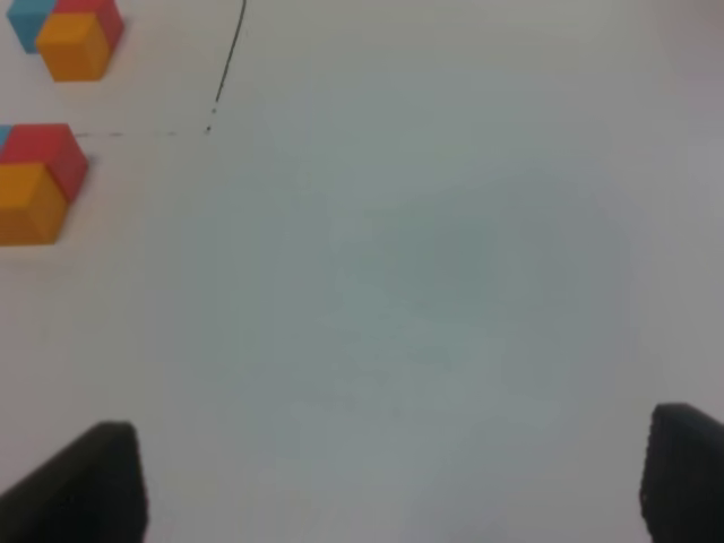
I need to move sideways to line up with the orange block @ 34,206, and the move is 7.9 inches to the left.
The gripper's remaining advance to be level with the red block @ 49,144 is 14.4 inches.
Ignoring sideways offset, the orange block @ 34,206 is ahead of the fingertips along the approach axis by 12.9 inches.
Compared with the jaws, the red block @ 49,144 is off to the left.
